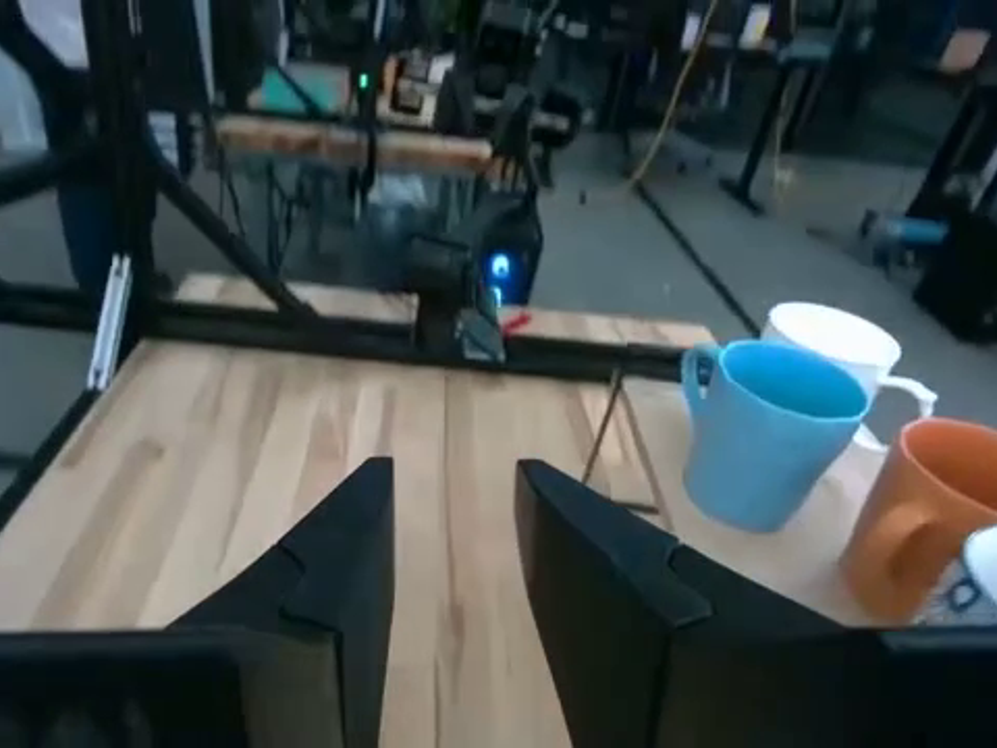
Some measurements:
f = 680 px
Q1. In the gripper's frame, where vertically is the orange mug near <925, 518> compared with the gripper's line of pointing? A rough figure will do. Answer in a sentence.
A1. Measured in the wrist cam image, the orange mug near <925, 518>'s vertical distance from the end effector's aim line is 5 inches down.

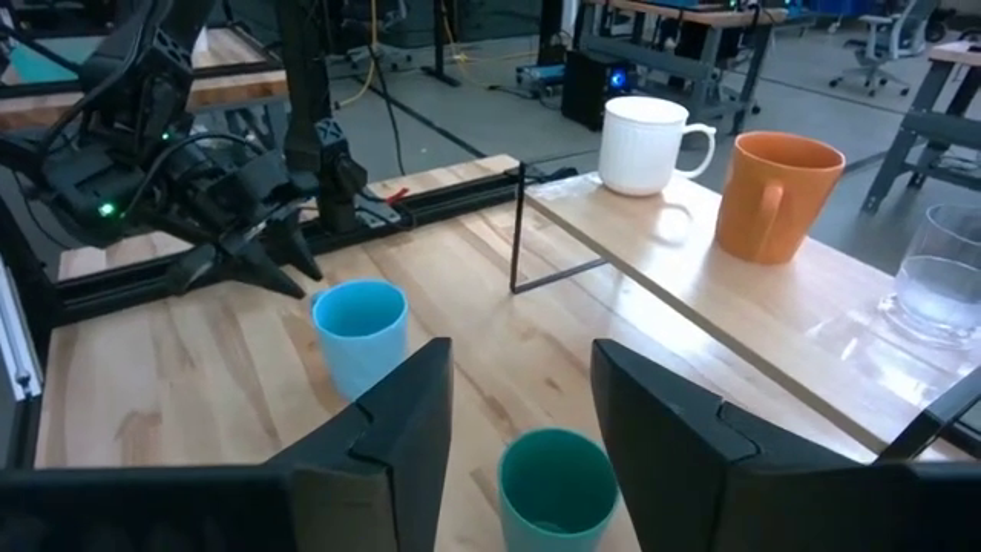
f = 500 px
Q2. In the gripper's frame, where vertically is the green cup near <557, 477> compared with the gripper's line of pointing? A rough figure will do. Answer in a sentence.
A2. Measured in the wrist cam image, the green cup near <557, 477>'s vertical distance from the end effector's aim line is 8 inches down.

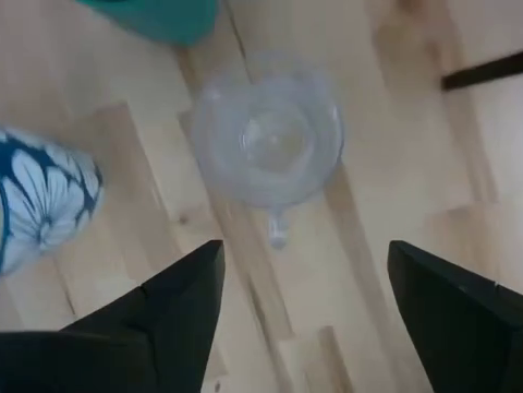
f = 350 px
Q3. In the gripper's frame, where vertically is the dark teal-green cup near <171, 21> compared with the gripper's line of pointing? A rough figure will do. Answer in a sentence.
A3. Measured in the wrist cam image, the dark teal-green cup near <171, 21>'s vertical distance from the end effector's aim line is 3 inches up.

